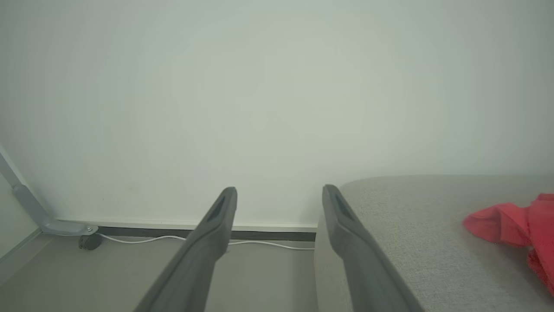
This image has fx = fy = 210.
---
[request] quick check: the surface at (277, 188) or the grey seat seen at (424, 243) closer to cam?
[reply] the grey seat seen at (424, 243)
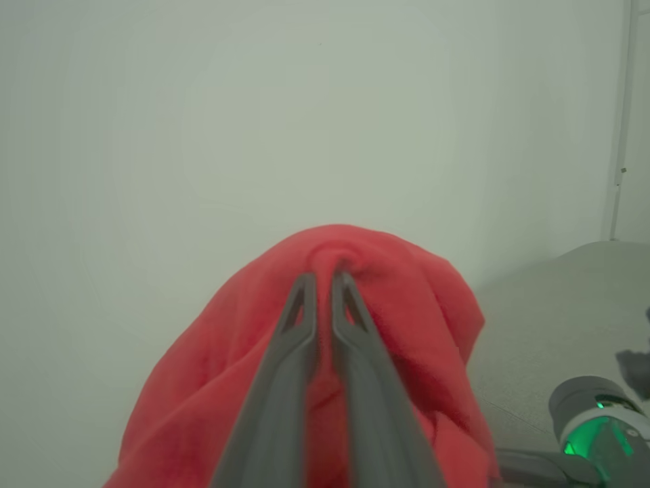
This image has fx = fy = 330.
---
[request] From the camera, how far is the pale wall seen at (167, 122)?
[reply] 0.468m
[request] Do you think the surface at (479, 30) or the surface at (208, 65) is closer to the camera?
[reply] the surface at (208, 65)
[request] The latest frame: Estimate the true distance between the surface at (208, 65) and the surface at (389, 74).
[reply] 0.335m
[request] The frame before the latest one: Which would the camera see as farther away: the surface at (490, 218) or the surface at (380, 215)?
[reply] the surface at (380, 215)
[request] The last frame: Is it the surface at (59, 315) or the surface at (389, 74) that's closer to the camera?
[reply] the surface at (59, 315)
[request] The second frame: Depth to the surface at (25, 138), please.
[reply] 0.388m
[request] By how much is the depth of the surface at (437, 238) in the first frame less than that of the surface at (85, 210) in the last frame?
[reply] 0.167m
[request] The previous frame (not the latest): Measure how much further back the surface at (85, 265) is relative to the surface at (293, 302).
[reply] 0.108m
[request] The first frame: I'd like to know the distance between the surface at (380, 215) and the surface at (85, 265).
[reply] 0.885m
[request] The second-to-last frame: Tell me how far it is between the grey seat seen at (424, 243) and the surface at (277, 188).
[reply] 0.419m
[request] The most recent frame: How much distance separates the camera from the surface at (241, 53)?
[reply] 0.501m
